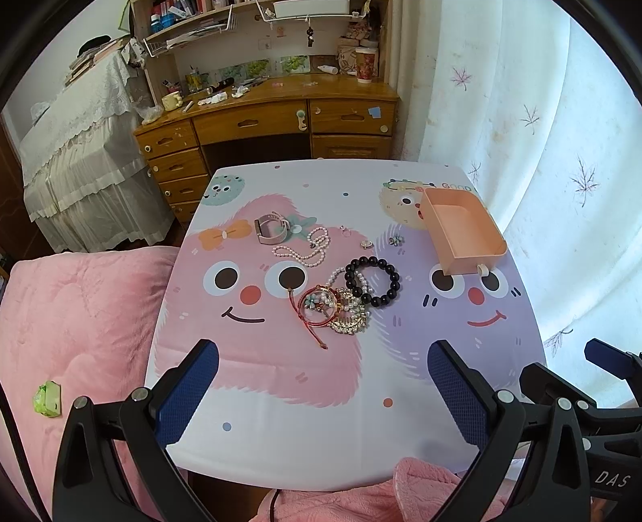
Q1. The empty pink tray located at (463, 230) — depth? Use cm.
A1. 43 centimeters.

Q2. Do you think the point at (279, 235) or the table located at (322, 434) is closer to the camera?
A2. That would be the table located at (322, 434).

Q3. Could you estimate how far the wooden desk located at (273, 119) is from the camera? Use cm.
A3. The wooden desk located at (273, 119) sits about 85 centimeters away.

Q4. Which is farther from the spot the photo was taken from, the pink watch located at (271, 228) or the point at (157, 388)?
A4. The pink watch located at (271, 228) sits farther back.

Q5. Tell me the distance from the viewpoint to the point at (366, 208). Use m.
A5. That's 0.48 meters.

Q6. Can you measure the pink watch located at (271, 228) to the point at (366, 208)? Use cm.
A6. Approximately 19 centimeters.

